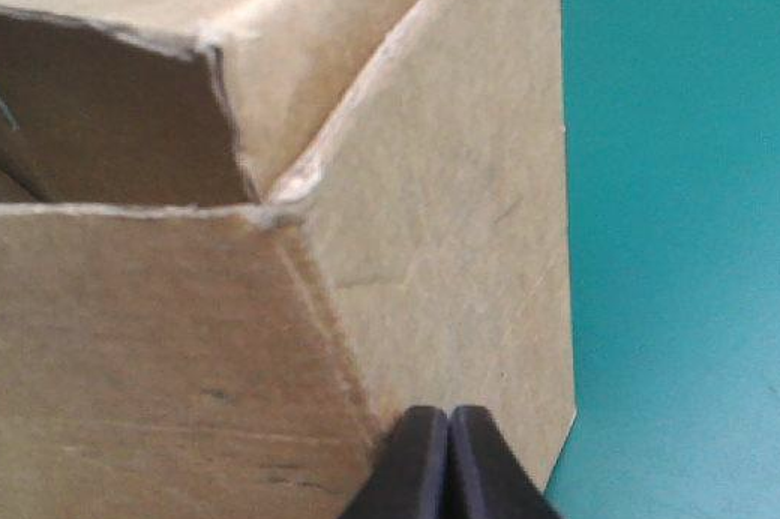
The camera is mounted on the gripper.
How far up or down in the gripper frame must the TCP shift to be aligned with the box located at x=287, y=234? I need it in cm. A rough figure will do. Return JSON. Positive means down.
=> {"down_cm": -5}
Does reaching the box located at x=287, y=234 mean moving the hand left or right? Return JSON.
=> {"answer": "left"}
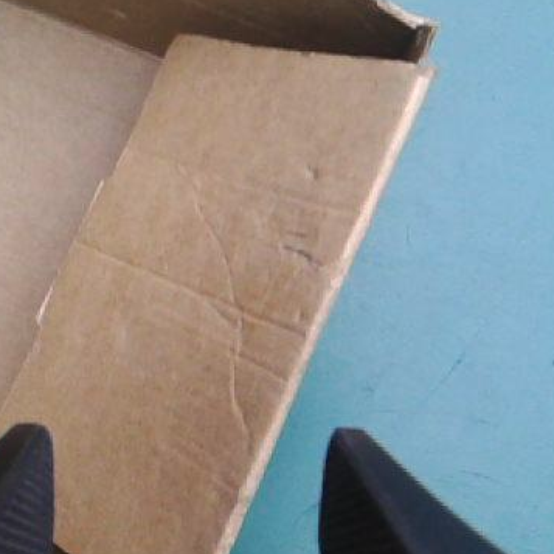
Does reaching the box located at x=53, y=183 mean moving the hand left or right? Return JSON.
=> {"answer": "left"}
